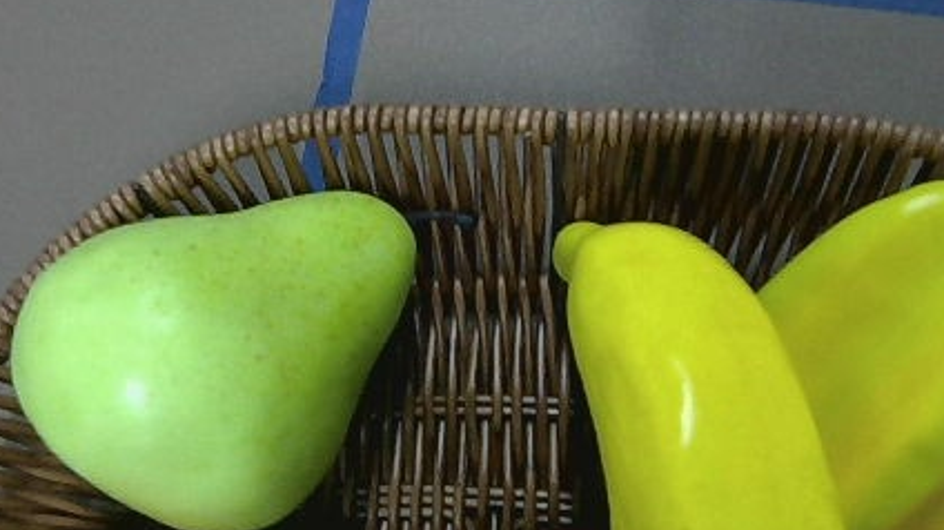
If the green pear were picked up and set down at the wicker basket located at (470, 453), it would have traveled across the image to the right.
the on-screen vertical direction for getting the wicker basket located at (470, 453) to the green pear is up
